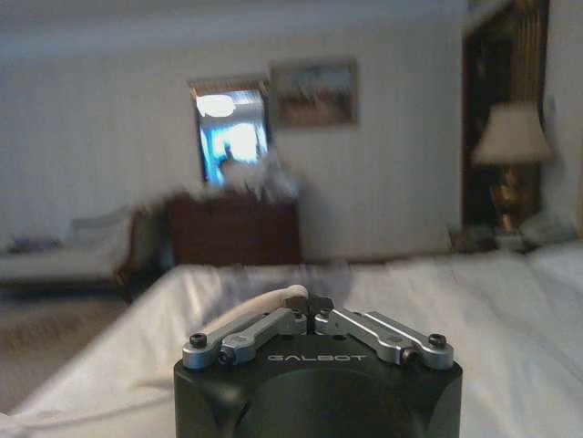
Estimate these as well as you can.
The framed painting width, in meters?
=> My estimate is 0.77 m.
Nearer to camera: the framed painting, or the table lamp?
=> The table lamp is closest.
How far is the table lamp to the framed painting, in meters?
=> Best guess: 1.87 m.
